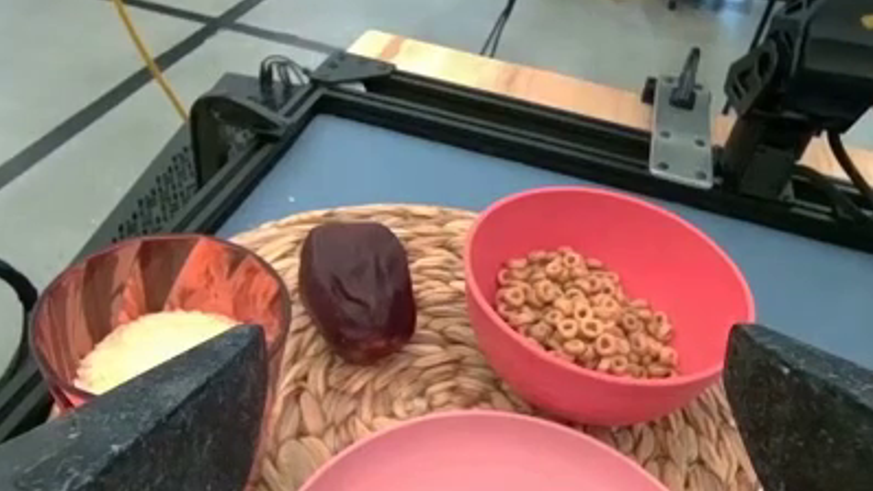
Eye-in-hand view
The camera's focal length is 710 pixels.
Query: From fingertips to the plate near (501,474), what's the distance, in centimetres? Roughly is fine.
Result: 24 cm.
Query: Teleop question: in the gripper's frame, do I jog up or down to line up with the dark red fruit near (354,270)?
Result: Shift down.
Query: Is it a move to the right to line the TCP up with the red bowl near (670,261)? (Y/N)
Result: Y.
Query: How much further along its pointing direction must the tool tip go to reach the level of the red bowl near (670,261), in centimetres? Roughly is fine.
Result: About 29 cm, forward only.
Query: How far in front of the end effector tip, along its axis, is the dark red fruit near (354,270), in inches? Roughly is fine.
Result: 10 in from the fingertips.
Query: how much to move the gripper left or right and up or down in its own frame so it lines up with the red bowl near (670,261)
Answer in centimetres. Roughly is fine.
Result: Shift 12 cm to the right and 9 cm down.
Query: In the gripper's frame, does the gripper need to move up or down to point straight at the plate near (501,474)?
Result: For pointing at the plate near (501,474), the required vertical shift in gripper coordinates is down.
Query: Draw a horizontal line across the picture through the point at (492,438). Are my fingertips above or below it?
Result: In the picture, the fingertips are above the point at (492,438).
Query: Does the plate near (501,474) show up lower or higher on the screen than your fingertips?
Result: The plate near (501,474) is lower in the shot.
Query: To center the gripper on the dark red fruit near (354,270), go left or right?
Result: From what I can see, left.
